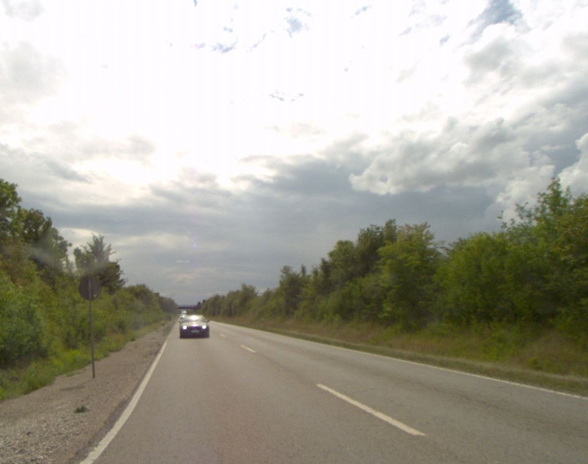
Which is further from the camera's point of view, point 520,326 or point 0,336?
point 520,326

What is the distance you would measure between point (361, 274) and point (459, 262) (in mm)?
12667

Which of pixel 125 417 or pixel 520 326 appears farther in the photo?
pixel 520 326

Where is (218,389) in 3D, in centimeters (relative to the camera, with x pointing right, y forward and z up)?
(-161, 920, -330)

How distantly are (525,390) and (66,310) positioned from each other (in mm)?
18572

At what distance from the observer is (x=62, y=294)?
927 inches

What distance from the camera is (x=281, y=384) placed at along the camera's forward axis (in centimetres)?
991

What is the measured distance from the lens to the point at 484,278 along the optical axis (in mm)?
18794

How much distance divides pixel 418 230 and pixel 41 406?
24.6m

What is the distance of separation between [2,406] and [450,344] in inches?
623

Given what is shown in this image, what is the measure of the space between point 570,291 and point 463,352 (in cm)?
364

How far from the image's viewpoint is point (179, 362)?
14252 mm

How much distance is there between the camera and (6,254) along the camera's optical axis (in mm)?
19057

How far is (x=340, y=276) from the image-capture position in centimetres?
3454

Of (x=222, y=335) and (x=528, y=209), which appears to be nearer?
(x=528, y=209)

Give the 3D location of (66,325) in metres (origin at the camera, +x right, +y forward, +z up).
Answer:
(-10.90, 19.84, -4.30)

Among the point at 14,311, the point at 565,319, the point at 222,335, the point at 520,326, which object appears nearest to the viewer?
the point at 14,311

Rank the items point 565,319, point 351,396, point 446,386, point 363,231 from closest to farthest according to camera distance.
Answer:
point 351,396 → point 446,386 → point 565,319 → point 363,231

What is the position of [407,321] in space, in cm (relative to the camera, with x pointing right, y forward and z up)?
(529, 2367, -453)

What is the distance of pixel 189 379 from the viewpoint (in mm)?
10572

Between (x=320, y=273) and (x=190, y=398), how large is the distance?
37.2 metres

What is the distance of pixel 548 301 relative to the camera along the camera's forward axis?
16867 millimetres

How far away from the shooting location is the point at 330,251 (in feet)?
140
